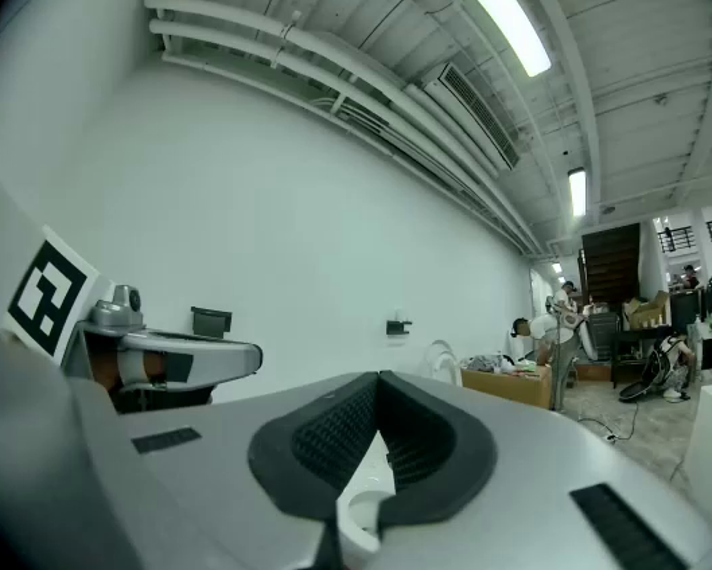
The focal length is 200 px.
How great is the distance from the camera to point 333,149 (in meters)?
1.32

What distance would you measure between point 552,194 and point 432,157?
2.08 metres

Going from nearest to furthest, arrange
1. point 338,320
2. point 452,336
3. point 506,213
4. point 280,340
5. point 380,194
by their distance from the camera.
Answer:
point 280,340, point 338,320, point 380,194, point 452,336, point 506,213

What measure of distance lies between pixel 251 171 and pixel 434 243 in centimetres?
158.9

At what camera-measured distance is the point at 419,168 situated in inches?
66.49

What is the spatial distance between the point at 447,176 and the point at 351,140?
1.07m

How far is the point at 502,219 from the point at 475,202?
0.49 m

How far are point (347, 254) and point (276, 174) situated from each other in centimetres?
66.6

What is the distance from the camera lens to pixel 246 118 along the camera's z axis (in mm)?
998

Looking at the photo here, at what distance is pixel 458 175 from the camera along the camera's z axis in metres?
1.65

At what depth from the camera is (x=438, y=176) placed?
1873 mm

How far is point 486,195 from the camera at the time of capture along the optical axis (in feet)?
6.13

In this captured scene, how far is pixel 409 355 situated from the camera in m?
1.49

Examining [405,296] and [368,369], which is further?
[405,296]

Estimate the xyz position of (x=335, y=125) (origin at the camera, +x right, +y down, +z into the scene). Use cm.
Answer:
(-19.6, -126.0, 135.6)

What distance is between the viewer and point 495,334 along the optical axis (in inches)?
93.47

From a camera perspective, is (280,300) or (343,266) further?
(343,266)

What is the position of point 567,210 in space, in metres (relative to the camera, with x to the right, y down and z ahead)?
(3.251, -1.126, 2.031)

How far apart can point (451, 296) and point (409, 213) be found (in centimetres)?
91.3

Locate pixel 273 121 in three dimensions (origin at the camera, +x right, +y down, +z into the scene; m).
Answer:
(-0.586, -1.073, 1.095)

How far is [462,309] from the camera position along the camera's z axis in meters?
1.95

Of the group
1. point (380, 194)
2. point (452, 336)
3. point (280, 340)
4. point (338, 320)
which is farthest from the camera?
point (452, 336)

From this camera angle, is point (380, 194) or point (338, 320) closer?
point (338, 320)
